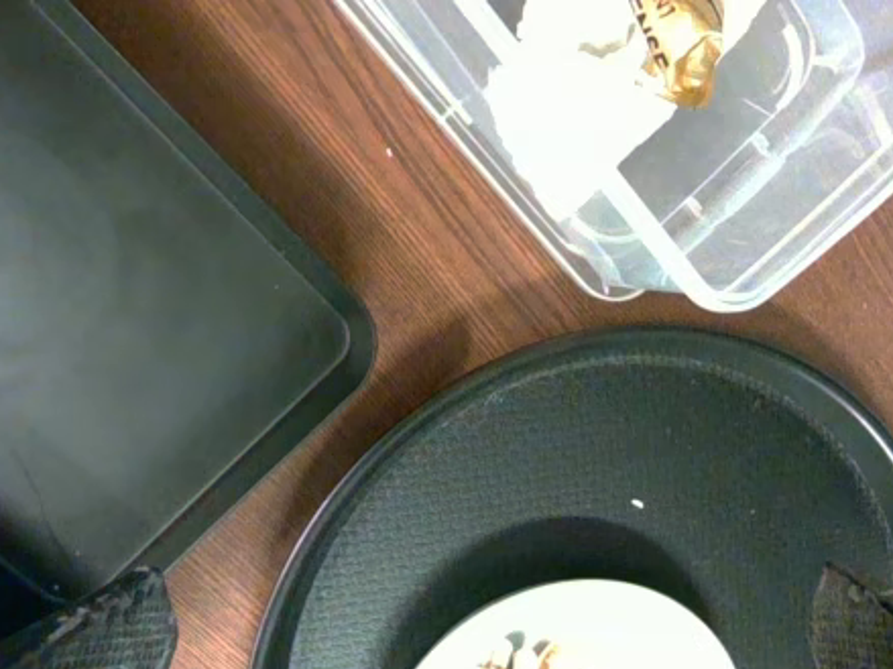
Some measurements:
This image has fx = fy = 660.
Sideways and up-down adjustment to point the claw at the gold-brown wrapper?
right 0.078 m, up 0.067 m
How far should the end effector advance along its axis to be level with the gold-brown wrapper?
approximately 0.225 m
Estimate the camera's range to the black tray at [651, 458].
approximately 0.324 m
